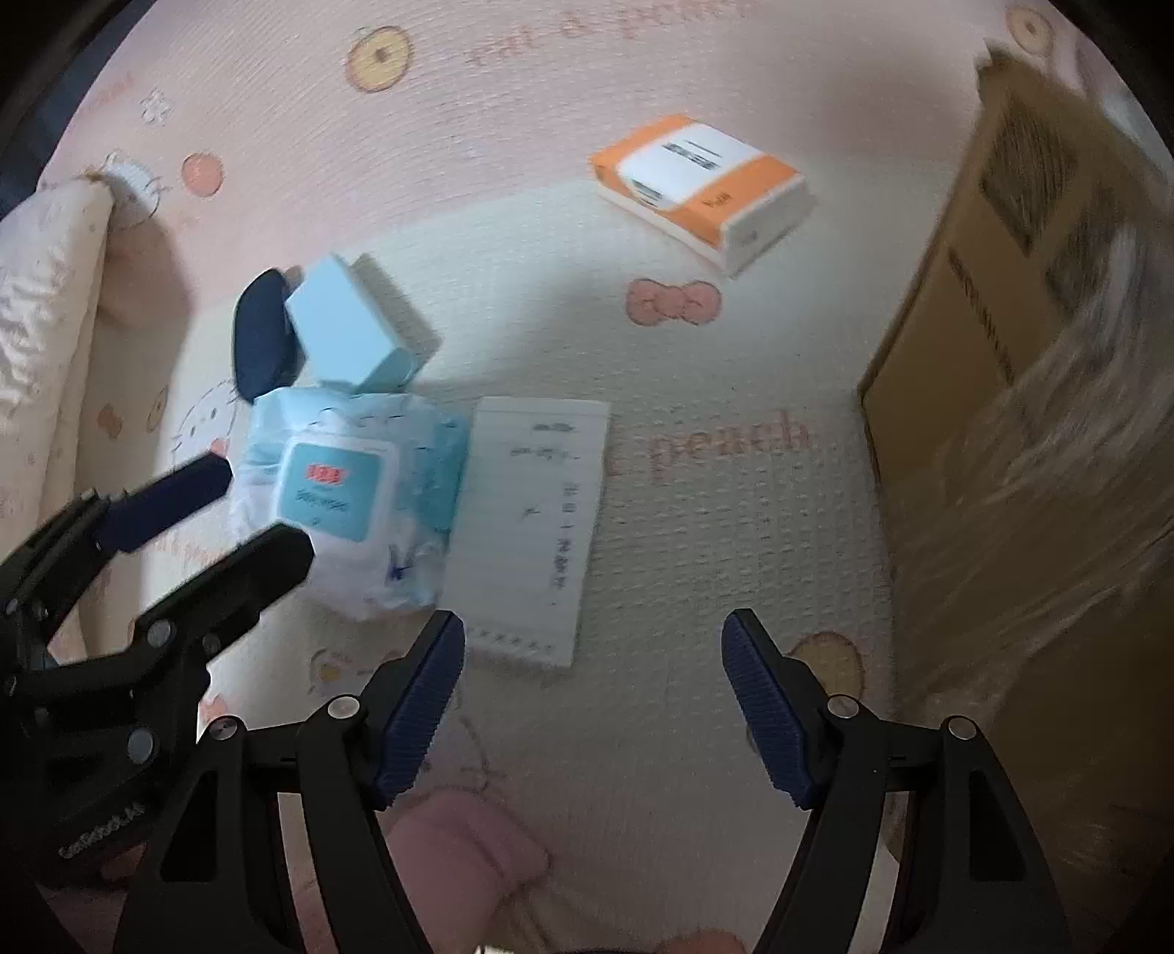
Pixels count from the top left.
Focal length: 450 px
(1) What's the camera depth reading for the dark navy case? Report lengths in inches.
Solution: 11.1 inches
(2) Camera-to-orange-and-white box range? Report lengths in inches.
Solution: 8.2 inches
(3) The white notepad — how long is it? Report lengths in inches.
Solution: 5.2 inches
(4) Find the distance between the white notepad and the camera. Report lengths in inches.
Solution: 8.4 inches
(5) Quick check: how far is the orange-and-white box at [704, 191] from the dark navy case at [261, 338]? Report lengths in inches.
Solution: 13.5 inches
